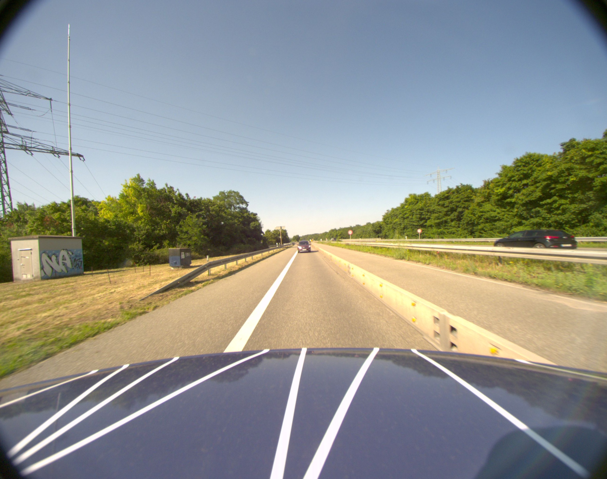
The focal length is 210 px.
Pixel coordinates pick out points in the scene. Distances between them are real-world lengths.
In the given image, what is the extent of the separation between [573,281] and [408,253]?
7606 millimetres

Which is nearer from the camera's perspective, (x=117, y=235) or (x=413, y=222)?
(x=117, y=235)

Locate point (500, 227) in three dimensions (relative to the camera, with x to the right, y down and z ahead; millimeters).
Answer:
(24298, -1815, 26464)

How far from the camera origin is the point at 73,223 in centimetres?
1901

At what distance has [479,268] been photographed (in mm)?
8762

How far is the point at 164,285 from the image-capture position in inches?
341

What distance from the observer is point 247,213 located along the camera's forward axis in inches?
1682

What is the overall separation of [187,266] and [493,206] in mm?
36662

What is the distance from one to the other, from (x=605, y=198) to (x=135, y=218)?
1948 inches

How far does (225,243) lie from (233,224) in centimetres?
457

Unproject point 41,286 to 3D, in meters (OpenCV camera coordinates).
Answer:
(-14.37, 2.45, 11.61)

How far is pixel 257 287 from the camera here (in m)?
7.91

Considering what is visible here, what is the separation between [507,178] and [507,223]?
5391 millimetres

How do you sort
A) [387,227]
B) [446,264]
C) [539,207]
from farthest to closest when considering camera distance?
[387,227]
[539,207]
[446,264]

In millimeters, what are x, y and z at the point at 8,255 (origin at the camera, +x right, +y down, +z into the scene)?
(-22262, 1063, 16019)

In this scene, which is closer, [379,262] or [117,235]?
[379,262]

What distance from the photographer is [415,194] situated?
153 feet

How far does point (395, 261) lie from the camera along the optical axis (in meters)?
14.5

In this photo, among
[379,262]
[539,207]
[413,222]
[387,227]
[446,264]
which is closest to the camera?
[446,264]

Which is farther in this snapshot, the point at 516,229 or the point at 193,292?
the point at 516,229

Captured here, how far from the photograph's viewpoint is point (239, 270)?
12.4 m

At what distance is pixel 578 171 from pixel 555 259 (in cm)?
2119

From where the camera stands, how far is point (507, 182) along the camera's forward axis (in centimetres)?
2438
